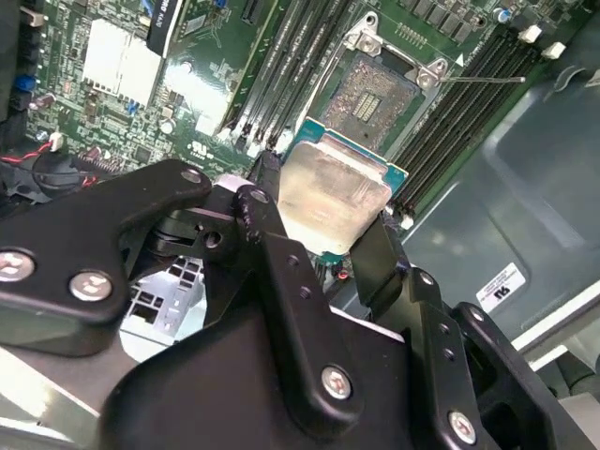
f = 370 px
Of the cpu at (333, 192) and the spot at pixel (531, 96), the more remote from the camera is the spot at pixel (531, 96).
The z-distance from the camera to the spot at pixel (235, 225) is 10.5 centimetres.
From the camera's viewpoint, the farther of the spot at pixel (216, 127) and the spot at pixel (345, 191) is the spot at pixel (216, 127).
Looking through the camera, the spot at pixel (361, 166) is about 13.7 centimetres away.
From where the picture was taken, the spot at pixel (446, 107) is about 25.7 centimetres away.
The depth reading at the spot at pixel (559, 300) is 16.7 centimetres.
